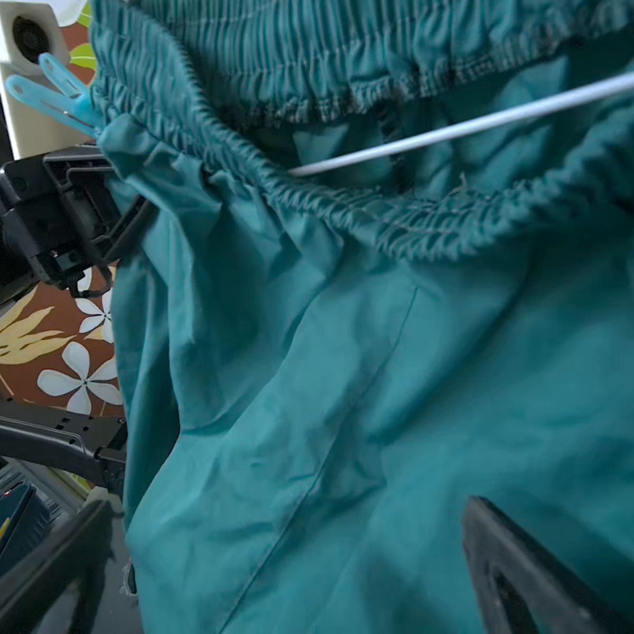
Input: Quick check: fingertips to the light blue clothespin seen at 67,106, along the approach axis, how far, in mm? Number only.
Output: 155
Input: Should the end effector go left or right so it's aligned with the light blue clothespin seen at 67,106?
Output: left
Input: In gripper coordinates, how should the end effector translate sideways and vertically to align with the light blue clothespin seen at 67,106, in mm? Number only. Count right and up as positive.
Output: -120, 96
